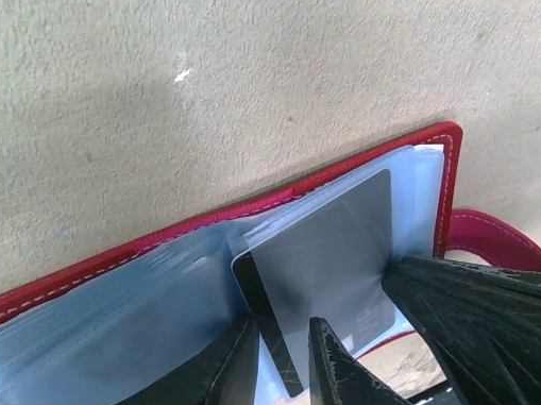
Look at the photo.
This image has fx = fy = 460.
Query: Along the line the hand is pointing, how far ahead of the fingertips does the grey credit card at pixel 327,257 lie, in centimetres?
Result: Around 1.5 centimetres.
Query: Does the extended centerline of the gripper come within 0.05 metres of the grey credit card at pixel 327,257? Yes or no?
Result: Yes.
